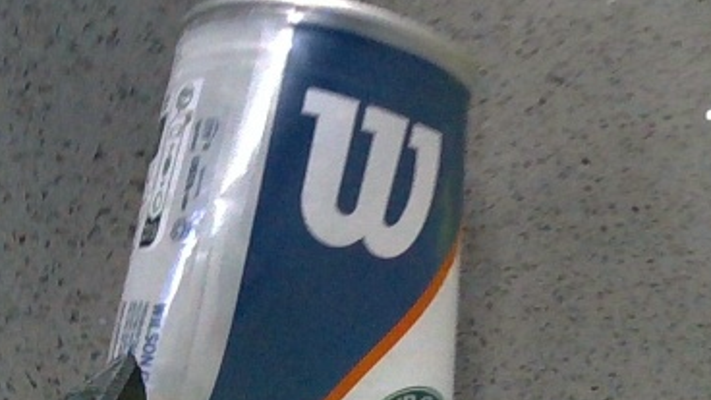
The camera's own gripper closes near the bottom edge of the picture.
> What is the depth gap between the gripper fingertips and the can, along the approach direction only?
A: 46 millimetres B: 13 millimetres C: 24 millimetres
A
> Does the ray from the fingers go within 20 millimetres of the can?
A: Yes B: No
B
